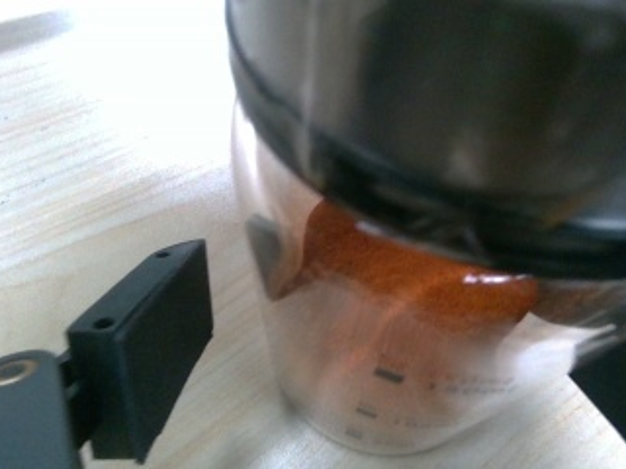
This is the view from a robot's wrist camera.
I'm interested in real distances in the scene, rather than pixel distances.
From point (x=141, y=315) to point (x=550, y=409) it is 120mm.
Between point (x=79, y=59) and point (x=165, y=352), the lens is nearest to point (x=165, y=352).
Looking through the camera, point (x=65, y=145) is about 197mm away.
